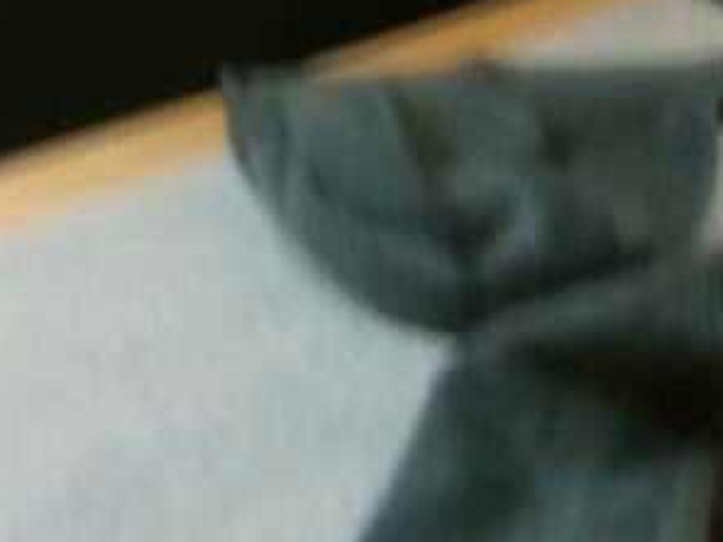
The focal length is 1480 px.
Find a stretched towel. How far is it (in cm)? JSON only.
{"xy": [455, 194], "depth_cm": 60.6}
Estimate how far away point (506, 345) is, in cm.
59.8
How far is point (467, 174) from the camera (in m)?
0.611
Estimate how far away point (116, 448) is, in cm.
57.9
